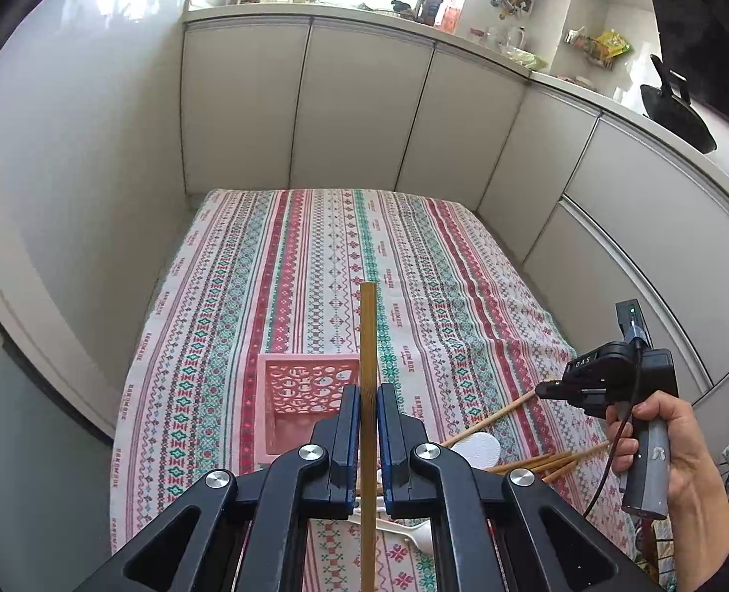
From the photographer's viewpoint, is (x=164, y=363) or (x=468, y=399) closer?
(x=164, y=363)

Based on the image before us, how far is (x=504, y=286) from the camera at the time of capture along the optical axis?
0.499 meters

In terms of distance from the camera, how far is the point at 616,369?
164 millimetres

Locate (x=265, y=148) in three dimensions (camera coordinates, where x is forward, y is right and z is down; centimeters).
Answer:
(93.5, -34.4, -51.7)

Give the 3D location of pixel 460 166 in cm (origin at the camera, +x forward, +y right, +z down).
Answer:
(110.7, 38.2, -52.9)

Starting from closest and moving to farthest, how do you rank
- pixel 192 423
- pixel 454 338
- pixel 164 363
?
pixel 192 423
pixel 164 363
pixel 454 338

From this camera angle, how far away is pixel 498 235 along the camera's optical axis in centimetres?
115.1

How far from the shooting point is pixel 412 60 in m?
0.777

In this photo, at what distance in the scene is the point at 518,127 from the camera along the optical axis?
950 mm

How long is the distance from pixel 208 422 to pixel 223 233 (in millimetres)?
320

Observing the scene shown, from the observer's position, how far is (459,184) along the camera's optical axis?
3.853ft

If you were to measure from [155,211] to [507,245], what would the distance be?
1.237m

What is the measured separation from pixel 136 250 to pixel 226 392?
60.8 centimetres

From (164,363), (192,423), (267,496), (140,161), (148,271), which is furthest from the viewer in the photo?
(148,271)

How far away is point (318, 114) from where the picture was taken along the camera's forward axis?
2.899ft

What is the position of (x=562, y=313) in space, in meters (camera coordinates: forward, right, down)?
(0.825, 0.633, 0.049)

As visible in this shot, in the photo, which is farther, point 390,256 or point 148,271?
point 148,271

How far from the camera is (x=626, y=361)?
152mm

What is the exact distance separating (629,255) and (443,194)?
31.14 inches

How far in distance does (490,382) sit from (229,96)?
1.055 m

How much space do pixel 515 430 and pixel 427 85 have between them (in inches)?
41.15

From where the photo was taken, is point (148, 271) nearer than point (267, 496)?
No

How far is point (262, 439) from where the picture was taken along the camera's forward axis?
0.533ft
